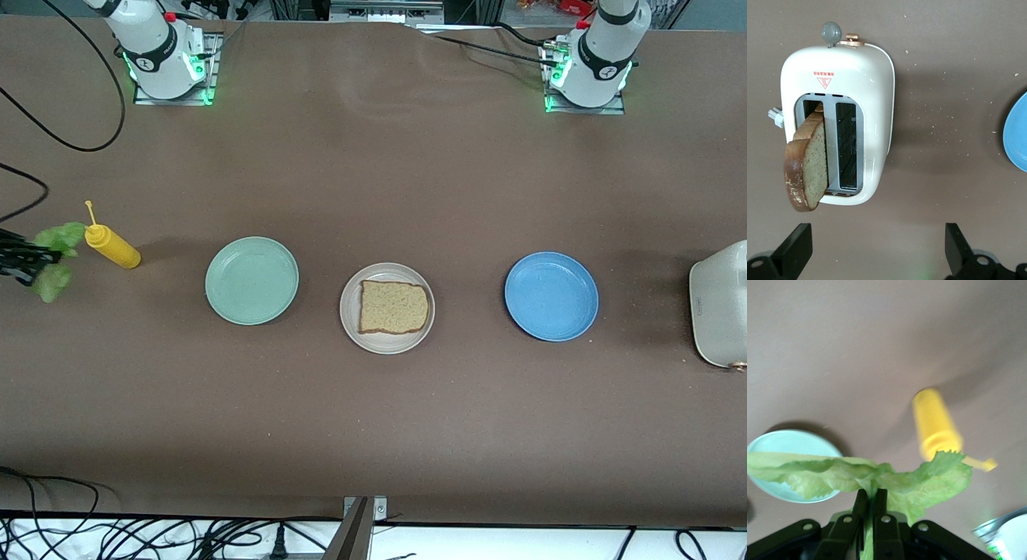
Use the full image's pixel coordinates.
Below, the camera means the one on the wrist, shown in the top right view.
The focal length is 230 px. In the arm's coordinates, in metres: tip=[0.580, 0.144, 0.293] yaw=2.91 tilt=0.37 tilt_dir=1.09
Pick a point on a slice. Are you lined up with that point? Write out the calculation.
Slice: pixel (809, 162)
Going straight down, the gripper lands at: (902, 107)
Error right in the picture ≈ -0.091 m
Error up in the picture ≈ 0.000 m
Picture right, in the arm's axes = (cos(yaw), sin(yaw)) = (cos(2.91), sin(2.91)) = (-0.973, 0.230)
Picture up, in the arm's axes = (-sin(yaw), cos(yaw)) = (-0.230, -0.973)
Move = error right · picture right + error up · picture up = -0.091 · (-0.973, 0.230) + 0.000 · (-0.230, -0.973) = (0.089, -0.021) m
Target = tip + move = (0.580, 0.144) + (0.089, -0.021) = (0.669, 0.123) m
Distance to move = √(0.089² + (-0.021)²) = 0.091 m
Lined up (within 0.02 m)? 0.091 ≥ 0.02, so no
